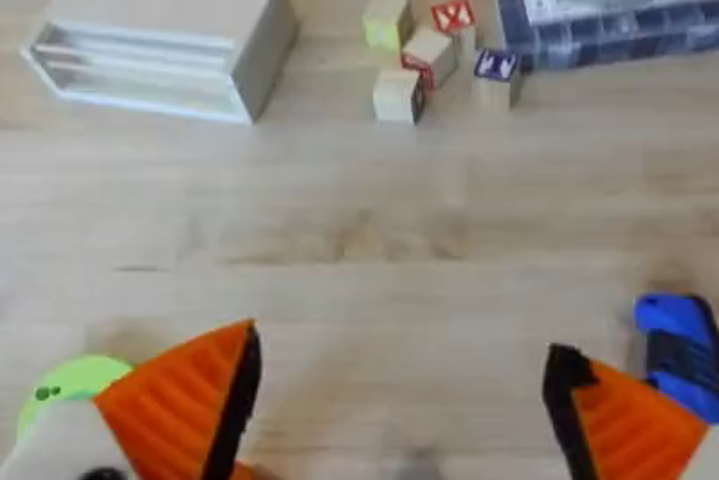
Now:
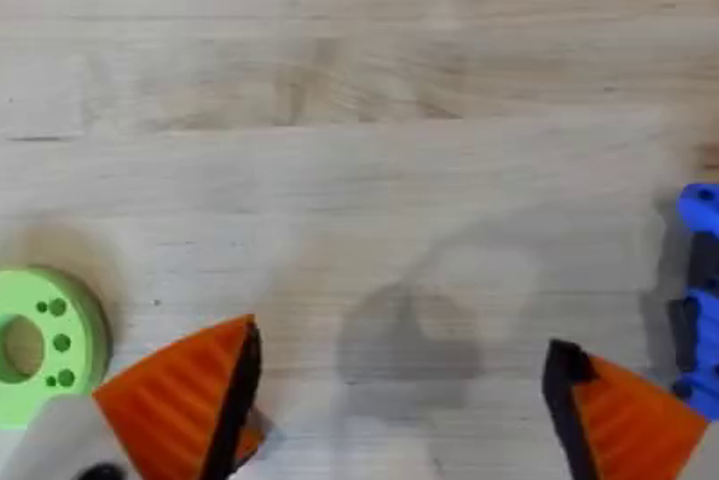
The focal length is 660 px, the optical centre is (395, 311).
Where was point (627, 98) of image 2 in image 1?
[589, 248]
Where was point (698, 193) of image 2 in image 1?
[646, 302]
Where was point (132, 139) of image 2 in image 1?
[211, 270]
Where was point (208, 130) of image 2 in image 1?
[270, 265]
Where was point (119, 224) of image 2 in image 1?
[190, 330]
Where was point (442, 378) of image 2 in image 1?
[447, 457]
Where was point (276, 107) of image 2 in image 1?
[324, 251]
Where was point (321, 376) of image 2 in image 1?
[341, 454]
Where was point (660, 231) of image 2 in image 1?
[624, 341]
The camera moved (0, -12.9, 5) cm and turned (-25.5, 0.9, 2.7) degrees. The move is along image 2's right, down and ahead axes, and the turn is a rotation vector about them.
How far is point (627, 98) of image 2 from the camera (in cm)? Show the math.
Same point in image 1: (589, 248)
Lens distortion: small
Corrected for the turn = (589, 248) rotated by (25.5, -0.9, -2.7) degrees = (597, -95)
Parallax in y = -95 - 98 = -193 px
Pixels from centre = -95 - 311 = -406 px
Depth = (focal length * move down - pixels from centre * move ahead) / parallax = (660 * (-12.9) - (-406) * 5) / (-193) = (-8514 - (-2030)) / (-193) = -6484 / (-193) = 33.6 cm
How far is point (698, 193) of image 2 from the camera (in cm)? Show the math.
Same point in image 1: (646, 302)
Lens distortion: small
Corrected for the turn = (646, 302) rotated by (25.5, -0.9, -2.7) degrees = (655, -28)
Parallax in y = -28 - 193 = -221 px
Pixels from centre = -28 - 311 = -339 px
Depth = (focal length * move down - pixels from centre * move ahead) / parallax = (660 * (-12.9) - (-339) * 5) / (-221) = (-8514 - (-1695)) / (-221) = -6819 / (-221) = 30.9 cm
